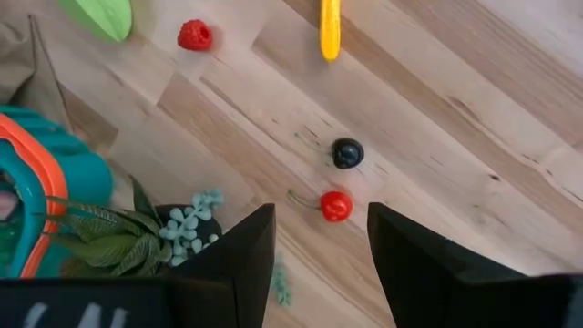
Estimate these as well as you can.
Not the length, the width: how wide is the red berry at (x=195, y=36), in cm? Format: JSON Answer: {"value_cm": 2.4}
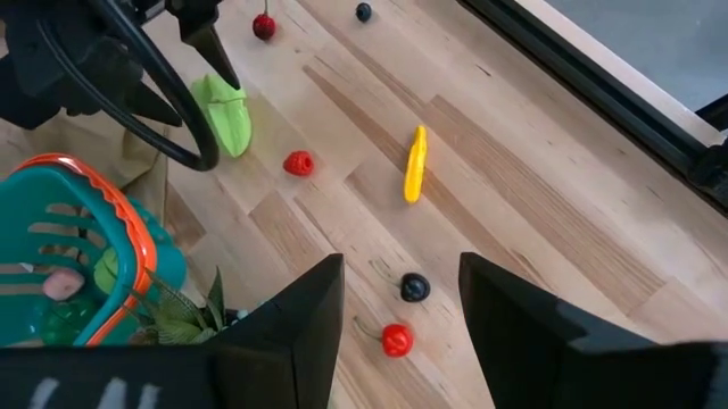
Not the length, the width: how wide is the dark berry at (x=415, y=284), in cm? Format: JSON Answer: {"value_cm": 2.2}
